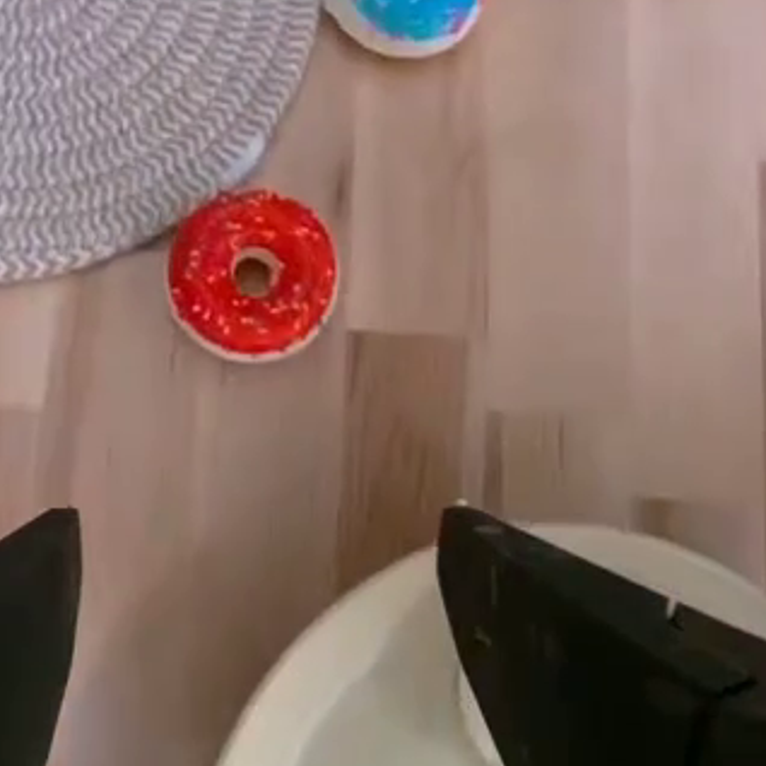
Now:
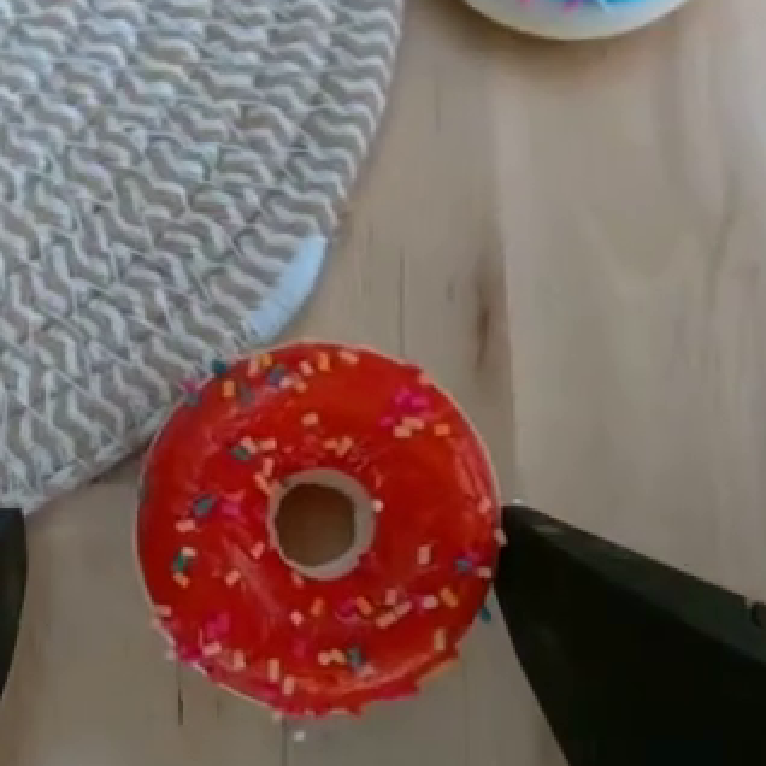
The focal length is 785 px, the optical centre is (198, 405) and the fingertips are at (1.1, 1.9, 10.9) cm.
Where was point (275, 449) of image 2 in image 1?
[240, 230]
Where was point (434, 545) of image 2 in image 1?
[303, 285]
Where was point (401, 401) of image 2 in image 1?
[300, 219]
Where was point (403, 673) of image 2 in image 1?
[281, 333]
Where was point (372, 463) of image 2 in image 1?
[282, 246]
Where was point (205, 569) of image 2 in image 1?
[199, 273]
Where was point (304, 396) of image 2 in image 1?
[257, 208]
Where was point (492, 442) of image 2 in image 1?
[339, 246]
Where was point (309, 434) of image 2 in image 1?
[256, 227]
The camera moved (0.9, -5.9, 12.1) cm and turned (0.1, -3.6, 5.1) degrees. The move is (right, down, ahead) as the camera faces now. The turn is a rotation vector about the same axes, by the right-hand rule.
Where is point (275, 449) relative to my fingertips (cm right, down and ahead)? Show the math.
In image 1: (240, 230)
Lens distortion: small
With the camera's turn undone = (240, 230) rotated by (-0.1, 3.6, -5.1) degrees = (274, 225)
Disparity in y = 225 − 449 = -224 px
Pixels from centre = 225 − 405 = -180 px
Depth = (focal length × move down − pixels from centre × move ahead) / disparity = (785 × (-5.9) − (-180) × 12.1) / (-224) = (-4631.5 − (-2178)) / (-224) = -2453.5 / (-224) = 11.0 cm
Right of the camera = (x − centre x) × depth / focal length = (275 − 198) × 11.0 / 785 = 1.1 cm
Down from the camera = (y − centre y) × depth / focal length = (449 − 405) × 11.0 / 785 = 0.6 cm
From the fingertips = (right, down, depth) − fingertips = (1.1, 0.6, 11.0) − (1.1, 1.9, 10.9) = (0.0, -1.3, 0.1) cm
If I closed now, would that point be between the fingertips? maybe
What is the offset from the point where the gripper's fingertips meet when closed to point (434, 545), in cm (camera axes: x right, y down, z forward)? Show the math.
In image 1: (303, 285)
Lens distortion: small
With the camera's turn undone = (303, 285) rotated by (-0.1, 3.6, -5.1) degrees = (342, 274)
Disparity in y = 274 − 545 = -271 px
Pixels from centre = 274 − 405 = -131 px
Depth = (focal length × move down − pixels from centre × move ahead) / disparity = (785 × (-5.9) − (-131) × 12.1) / (-271) = (-4631.5 − (-1585.1)) / (-271) = -3046.4 / (-271) = 11.2 cm
Right of the camera = (x − centre x) × depth / focal length = (434 − 198) × 11.2 / 785 = 3.4 cm
Down from the camera = (y − centre y) × depth / focal length = (545 − 405) × 11.2 / 785 = 2.0 cm
From the fingertips = (right, down, depth) − fingertips = (3.4, 2.0, 11.2) − (1.1, 1.9, 10.9) = (2.3, 0.1, 0.3) cm
If I closed now, would that point be between the fingertips? maybe
